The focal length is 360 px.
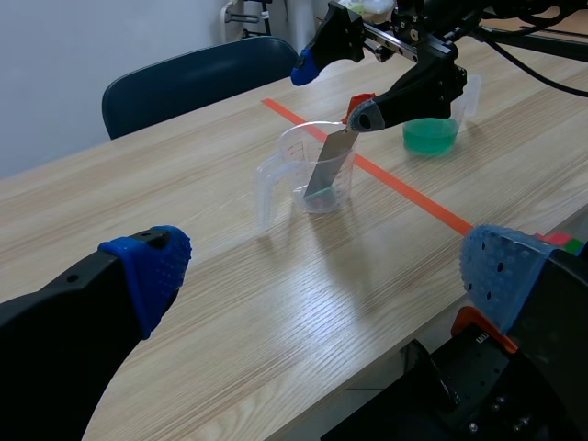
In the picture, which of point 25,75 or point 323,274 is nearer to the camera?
point 323,274

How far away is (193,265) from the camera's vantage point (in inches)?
16.15

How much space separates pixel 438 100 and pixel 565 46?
2.297ft

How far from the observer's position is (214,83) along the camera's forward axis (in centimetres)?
75.4

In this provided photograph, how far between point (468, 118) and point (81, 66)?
1.050m

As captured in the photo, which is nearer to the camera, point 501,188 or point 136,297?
point 136,297

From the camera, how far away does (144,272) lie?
91 mm

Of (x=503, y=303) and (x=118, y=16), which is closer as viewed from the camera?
(x=503, y=303)

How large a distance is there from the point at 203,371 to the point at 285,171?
0.216 meters

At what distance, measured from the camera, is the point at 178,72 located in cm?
72.4

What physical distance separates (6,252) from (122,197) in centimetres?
15.5

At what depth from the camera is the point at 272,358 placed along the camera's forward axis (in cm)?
31.8

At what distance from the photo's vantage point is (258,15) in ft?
6.763

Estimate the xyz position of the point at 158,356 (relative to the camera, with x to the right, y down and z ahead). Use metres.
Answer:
(-0.128, 0.119, 0.331)

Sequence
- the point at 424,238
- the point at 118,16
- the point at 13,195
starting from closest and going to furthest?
the point at 424,238 → the point at 13,195 → the point at 118,16

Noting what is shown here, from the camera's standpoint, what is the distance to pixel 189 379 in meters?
0.312

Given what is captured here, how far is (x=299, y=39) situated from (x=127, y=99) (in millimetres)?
2105

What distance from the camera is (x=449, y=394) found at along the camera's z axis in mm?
473

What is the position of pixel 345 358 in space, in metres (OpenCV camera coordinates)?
(0.042, 0.113, 0.311)

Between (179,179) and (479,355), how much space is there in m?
0.507

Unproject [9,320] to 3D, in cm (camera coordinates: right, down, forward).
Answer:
(-4.6, 1.5, 5.7)

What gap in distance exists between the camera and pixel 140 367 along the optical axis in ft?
1.068

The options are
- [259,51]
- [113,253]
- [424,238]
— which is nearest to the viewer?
[113,253]
